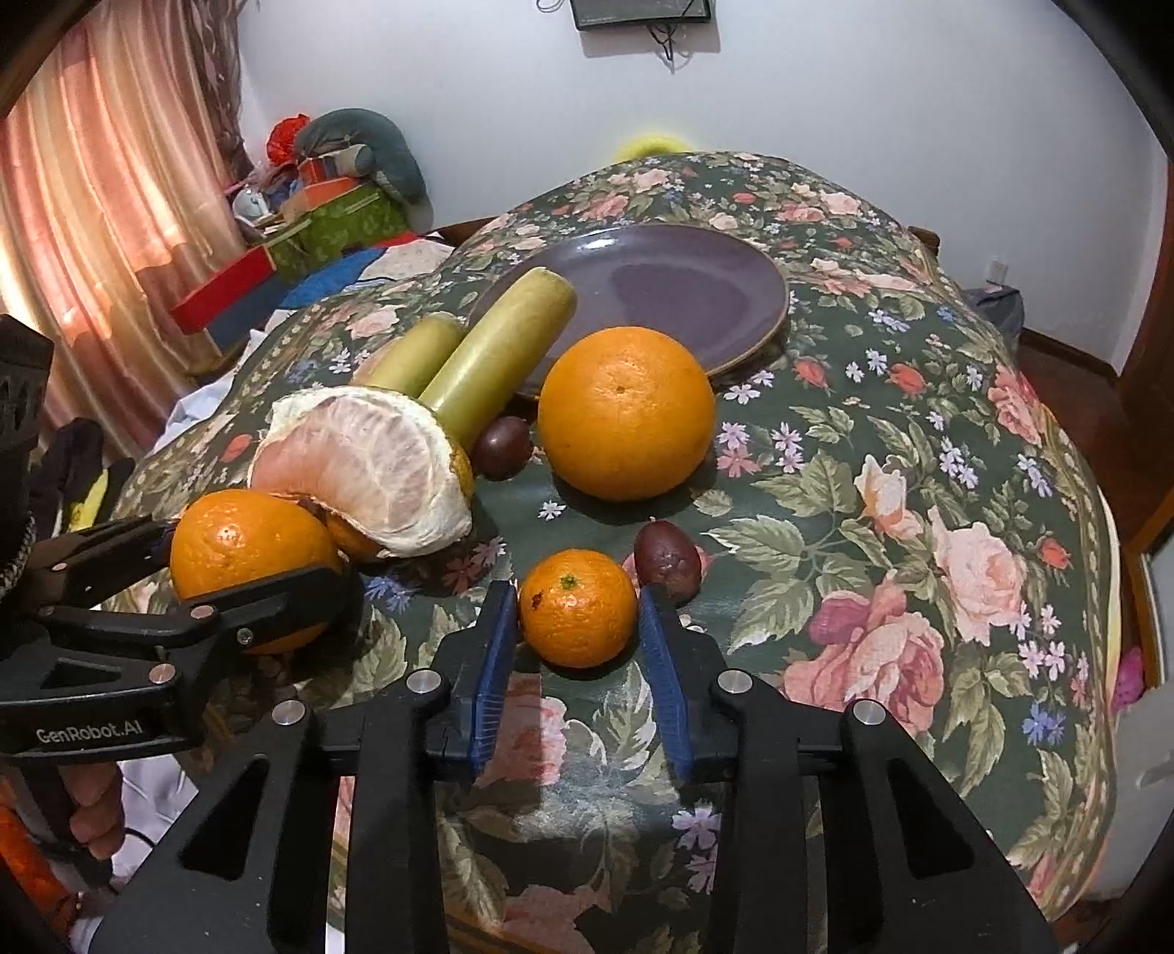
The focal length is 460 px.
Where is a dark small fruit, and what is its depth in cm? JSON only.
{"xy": [666, 555], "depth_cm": 13.2}
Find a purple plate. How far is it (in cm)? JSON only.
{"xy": [690, 282], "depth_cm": 25.8}
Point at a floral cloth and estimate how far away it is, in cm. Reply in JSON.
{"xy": [894, 521], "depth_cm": 14.0}
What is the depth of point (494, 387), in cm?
18.4
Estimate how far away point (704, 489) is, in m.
0.159
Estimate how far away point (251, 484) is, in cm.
15.8
